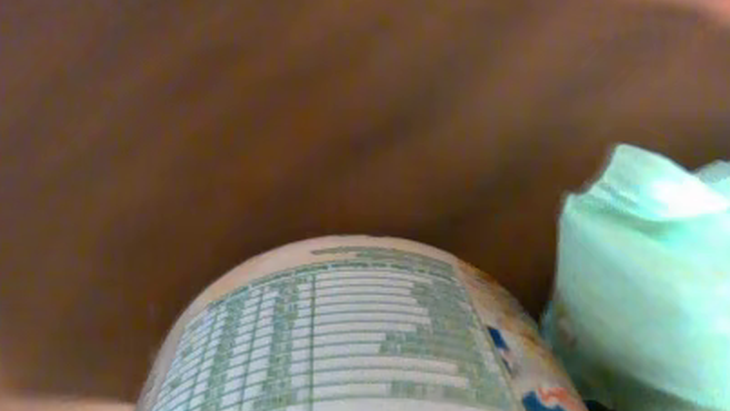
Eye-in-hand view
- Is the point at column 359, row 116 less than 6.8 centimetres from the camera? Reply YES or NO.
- NO
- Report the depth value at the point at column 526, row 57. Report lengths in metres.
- 0.108 metres, roughly.
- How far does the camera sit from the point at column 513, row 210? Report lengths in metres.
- 0.111 metres from the camera.
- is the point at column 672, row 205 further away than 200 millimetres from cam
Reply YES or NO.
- NO
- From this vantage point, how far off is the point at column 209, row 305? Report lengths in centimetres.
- Somewhere near 8.6 centimetres.
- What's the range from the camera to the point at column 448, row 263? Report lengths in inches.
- Roughly 3.7 inches from the viewpoint.
